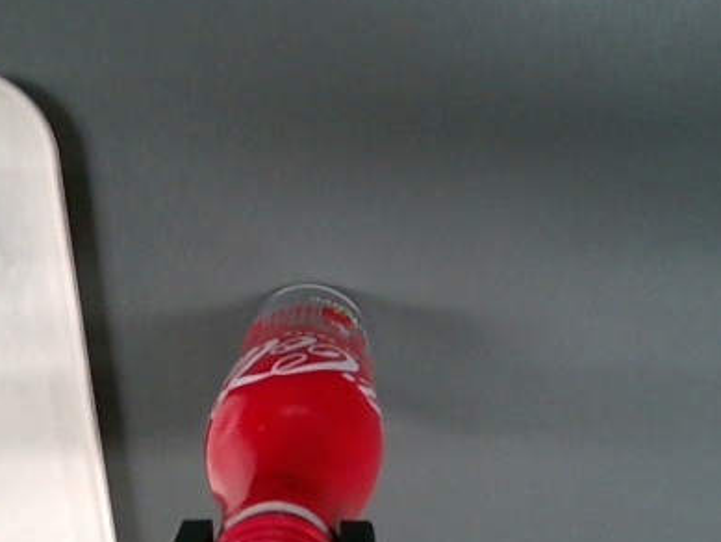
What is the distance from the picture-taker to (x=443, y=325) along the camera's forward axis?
31.0cm

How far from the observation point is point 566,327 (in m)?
0.31

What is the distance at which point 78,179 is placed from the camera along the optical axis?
287 millimetres

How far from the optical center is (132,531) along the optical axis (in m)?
0.32

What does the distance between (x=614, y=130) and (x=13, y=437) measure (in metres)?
0.29

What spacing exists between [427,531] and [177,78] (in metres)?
0.23

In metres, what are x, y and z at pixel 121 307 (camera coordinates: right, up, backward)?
(-0.103, -0.016, -0.299)

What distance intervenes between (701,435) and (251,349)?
22.4cm

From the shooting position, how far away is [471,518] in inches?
13.08

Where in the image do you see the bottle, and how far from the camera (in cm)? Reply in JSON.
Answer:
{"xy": [288, 437], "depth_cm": 17.2}

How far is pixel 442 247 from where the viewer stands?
303 millimetres

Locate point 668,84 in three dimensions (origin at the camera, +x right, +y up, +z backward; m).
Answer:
(0.121, 0.073, -0.295)

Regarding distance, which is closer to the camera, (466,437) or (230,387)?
(230,387)

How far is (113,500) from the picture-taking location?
1.047 feet

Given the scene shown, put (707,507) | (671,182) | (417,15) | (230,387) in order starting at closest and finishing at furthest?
(230,387) < (417,15) < (671,182) < (707,507)

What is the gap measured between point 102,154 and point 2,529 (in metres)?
0.18

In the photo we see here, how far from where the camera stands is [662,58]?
292 mm

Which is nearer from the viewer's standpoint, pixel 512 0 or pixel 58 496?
pixel 512 0
